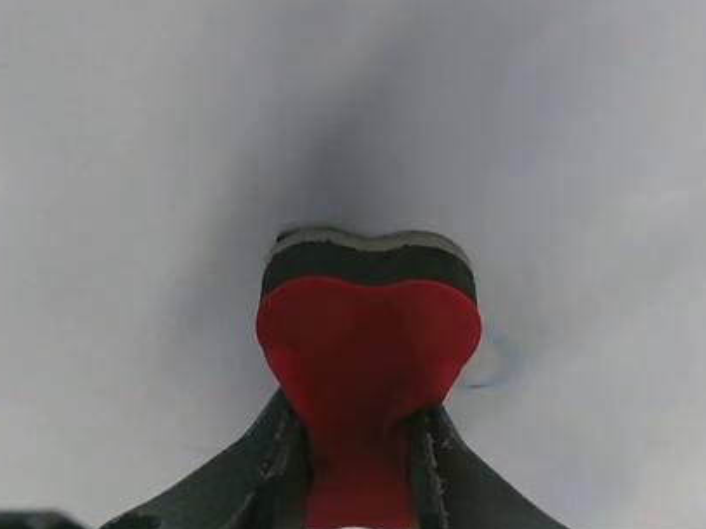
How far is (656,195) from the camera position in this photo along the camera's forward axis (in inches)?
5.02

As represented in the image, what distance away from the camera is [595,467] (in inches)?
6.25

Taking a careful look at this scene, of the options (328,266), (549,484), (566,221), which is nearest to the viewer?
(328,266)

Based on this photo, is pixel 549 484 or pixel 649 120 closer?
pixel 649 120

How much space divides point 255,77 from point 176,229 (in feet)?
0.11

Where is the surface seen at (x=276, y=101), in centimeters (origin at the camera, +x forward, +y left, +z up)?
(11.5, 1.2, 2.7)

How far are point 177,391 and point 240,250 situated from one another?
1.51 inches

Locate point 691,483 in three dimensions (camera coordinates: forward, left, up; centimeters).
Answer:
(16.2, -8.5, -5.5)

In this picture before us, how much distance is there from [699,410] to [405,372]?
0.268ft

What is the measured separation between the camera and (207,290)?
0.13m

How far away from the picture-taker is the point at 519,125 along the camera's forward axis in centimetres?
11.9

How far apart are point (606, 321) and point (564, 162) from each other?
3.6 cm

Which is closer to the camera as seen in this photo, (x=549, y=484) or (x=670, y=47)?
(x=670, y=47)

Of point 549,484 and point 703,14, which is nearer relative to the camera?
point 703,14

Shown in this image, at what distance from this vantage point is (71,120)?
0.12 metres

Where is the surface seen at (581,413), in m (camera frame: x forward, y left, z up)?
(0.149, -0.052, -0.034)

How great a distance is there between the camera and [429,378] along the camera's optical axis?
11.4 cm

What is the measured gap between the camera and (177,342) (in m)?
0.14

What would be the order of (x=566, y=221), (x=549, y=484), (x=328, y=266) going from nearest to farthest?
1. (x=328, y=266)
2. (x=566, y=221)
3. (x=549, y=484)

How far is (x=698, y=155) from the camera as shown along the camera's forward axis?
124 mm

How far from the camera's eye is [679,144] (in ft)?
0.40

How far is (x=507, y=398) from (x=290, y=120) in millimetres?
76
